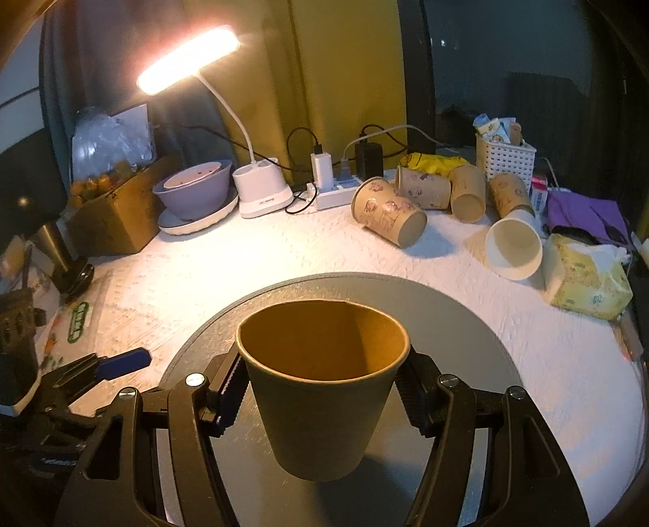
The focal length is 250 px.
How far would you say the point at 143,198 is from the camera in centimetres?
39.3

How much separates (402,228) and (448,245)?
0.08 metres

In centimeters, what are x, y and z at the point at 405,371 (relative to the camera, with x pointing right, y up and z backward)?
(3.4, -4.2, -9.0)

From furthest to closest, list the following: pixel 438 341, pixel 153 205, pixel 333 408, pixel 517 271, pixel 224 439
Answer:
1. pixel 153 205
2. pixel 517 271
3. pixel 438 341
4. pixel 224 439
5. pixel 333 408

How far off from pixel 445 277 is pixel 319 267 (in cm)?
14.8

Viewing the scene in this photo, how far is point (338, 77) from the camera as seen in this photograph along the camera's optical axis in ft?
1.11

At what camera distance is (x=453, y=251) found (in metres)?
0.28

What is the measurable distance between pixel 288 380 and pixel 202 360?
0.600 feet

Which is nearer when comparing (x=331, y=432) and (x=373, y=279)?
(x=331, y=432)

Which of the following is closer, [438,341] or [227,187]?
[438,341]

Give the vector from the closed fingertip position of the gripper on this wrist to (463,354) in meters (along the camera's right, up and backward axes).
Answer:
(0.118, -0.039, -0.047)

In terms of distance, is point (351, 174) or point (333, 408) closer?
point (333, 408)

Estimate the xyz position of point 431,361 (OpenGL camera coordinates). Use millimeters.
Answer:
(45, -40, -90)

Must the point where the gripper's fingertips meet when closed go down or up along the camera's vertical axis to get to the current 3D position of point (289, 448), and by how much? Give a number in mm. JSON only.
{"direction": "down", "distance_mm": 46}

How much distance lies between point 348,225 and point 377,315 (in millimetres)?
267

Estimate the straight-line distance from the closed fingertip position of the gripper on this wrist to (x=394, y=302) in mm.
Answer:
129

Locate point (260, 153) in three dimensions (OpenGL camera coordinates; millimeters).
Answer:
(-117, 215, -440)

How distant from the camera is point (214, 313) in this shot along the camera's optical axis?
259 millimetres

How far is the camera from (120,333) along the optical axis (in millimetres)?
241

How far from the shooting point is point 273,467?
0.423 ft

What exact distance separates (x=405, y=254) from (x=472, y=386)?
18.0 centimetres

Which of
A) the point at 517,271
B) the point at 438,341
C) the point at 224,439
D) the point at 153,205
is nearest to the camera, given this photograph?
the point at 224,439

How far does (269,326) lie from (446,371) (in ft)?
0.48

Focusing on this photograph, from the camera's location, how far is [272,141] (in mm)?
423

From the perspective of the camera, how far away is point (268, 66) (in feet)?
1.04

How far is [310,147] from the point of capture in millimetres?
438

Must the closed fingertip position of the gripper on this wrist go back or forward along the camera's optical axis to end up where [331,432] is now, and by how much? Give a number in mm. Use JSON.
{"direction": "back", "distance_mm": 51}
